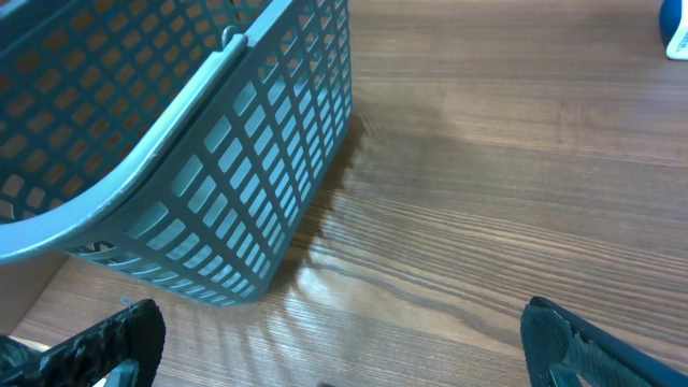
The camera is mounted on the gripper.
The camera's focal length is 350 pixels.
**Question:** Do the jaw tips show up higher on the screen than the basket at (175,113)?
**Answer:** No.

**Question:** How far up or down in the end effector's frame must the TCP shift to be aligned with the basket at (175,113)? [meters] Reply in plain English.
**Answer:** Shift 0.030 m up.

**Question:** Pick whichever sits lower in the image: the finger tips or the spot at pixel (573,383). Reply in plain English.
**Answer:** In the image, the spot at pixel (573,383) appears lower than the finger tips.

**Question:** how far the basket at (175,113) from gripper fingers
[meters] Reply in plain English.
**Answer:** 0.145 m away.

